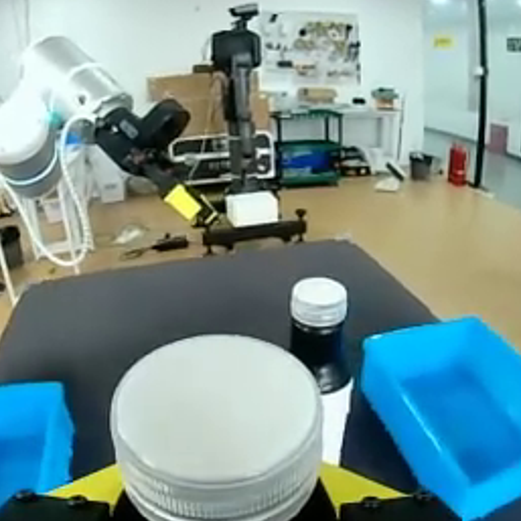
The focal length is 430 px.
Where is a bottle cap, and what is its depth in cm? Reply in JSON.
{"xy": [319, 301], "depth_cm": 29.4}
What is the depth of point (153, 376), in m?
0.09
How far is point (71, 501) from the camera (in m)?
0.08
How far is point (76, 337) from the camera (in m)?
0.62
